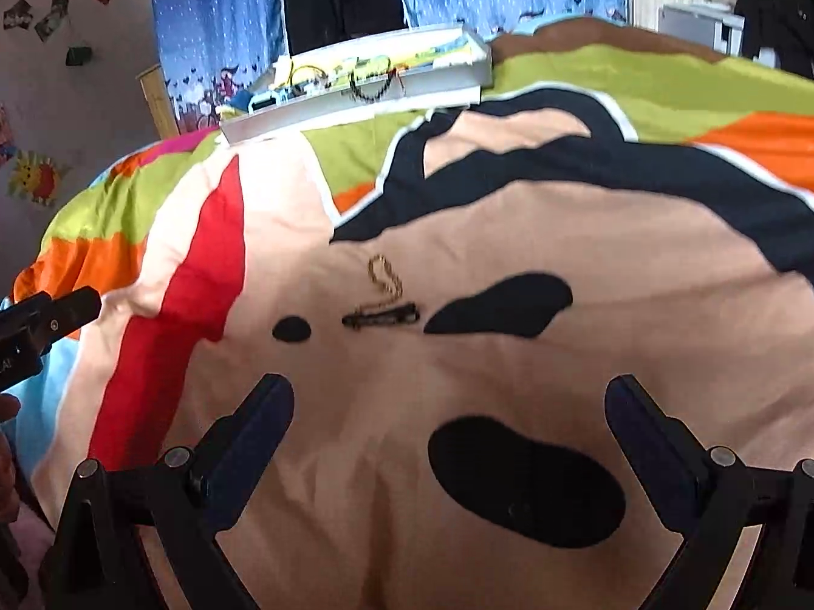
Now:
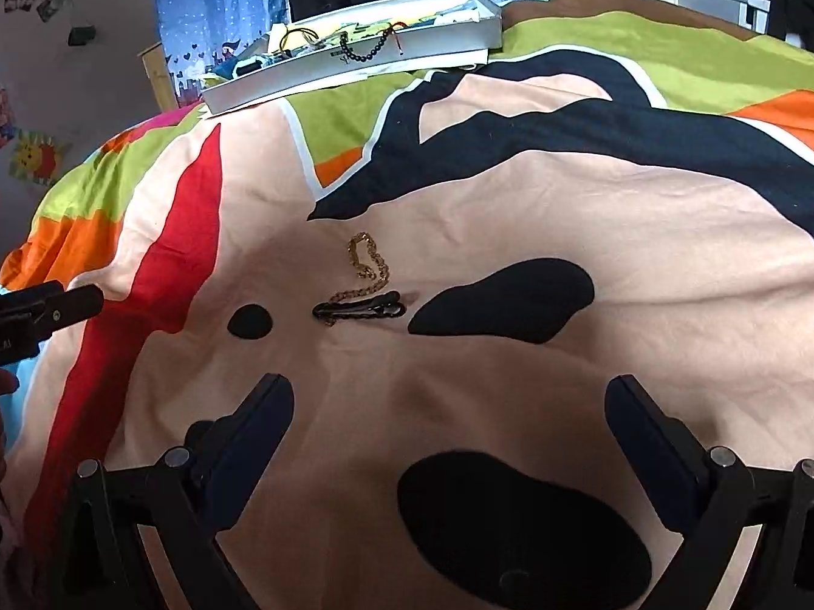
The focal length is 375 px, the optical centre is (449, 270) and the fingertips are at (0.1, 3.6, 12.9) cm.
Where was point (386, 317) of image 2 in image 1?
[404, 323]
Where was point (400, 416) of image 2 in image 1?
[422, 398]
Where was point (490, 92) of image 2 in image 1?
[484, 129]
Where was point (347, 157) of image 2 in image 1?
[361, 189]
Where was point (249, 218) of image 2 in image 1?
[274, 243]
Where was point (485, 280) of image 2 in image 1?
[484, 292]
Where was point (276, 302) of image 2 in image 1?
[310, 313]
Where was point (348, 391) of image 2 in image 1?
[377, 381]
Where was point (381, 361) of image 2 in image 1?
[402, 357]
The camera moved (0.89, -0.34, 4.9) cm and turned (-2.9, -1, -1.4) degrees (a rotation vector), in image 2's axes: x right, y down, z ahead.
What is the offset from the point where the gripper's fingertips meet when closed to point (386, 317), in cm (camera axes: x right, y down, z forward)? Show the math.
Match in image 1: (404, 323)
Lens distortion: small
Without the rotation = (404, 323) rotated by (2.9, 1, 1.4) degrees = (410, 303)
Parallax in x = 410 - 386 = 24 px
Pixels from centre = 410 - 449 = -39 px
Depth = (focal length × move right - pixels from centre × move ahead) / parallax = (375 × 0.89 - (-39) × 4.9) / 24 = (333.75 - (-191.1)) / 24 = 524.85 / 24 = 21.9 cm
Right of the camera = (x - centre x) × depth / focal length = (386 - 449) × 21.9 / 375 = -3.7 cm
Down from the camera = (y - centre y) × depth / focal length = (317 - 270) × 21.9 / 375 = 2.7 cm
From the fingertips = (right, down, depth) - fingertips = (-3.7, 2.7, 21.9) - (0.1, 3.6, 12.9) = (-3.8, -0.9, 9.0) cm
If I closed now, would that point be between the fingertips? no
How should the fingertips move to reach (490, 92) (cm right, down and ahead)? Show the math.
Match in image 1: (484, 129)
Lens distortion: too large to triangulate
Estimated depth ≈ 29.1 cm
Right of the camera ≈ 3.5 cm
Down from the camera ≈ -15.2 cm
From the fingertips = (right, down, depth) - fingertips = (3.5, -15.2, 29.1) - (0.1, 3.6, 12.9) = (3.4, -18.8, 16.2) cm
If I closed now, would that point be between the fingertips? no
